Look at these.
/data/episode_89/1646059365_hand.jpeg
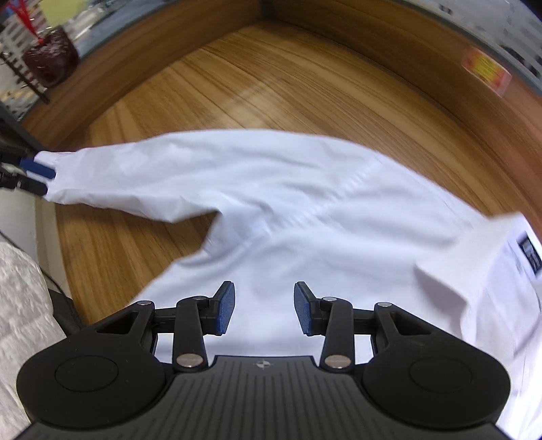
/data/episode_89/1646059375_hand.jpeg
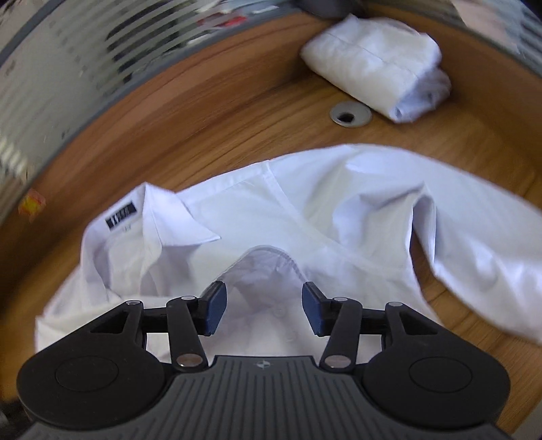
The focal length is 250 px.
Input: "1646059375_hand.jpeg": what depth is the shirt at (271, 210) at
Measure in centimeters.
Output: ~22.7 cm.
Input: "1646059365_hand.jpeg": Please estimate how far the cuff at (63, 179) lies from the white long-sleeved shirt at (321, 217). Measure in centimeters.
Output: ~41.6 cm.
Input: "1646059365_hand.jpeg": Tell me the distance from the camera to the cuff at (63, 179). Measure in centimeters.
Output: ~32.8 cm.
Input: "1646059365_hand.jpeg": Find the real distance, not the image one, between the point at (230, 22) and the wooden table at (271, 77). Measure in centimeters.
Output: ~25.0 cm.
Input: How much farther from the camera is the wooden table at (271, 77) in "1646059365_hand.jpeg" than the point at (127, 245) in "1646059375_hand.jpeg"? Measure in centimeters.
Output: 6.3 cm.
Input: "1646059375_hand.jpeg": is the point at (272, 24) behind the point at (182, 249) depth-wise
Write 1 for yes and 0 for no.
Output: 1
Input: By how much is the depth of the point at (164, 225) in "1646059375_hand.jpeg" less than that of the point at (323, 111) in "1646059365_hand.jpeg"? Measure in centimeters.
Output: 7.4 cm.
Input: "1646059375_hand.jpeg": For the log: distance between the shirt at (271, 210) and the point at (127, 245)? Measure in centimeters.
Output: ~19.0 cm.
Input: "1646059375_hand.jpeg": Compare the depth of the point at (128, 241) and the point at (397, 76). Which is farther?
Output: The point at (128, 241).
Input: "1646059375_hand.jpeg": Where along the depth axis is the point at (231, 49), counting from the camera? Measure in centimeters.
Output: ~31.2 cm.
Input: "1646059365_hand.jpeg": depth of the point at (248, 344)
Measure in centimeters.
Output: ~21.4 cm.
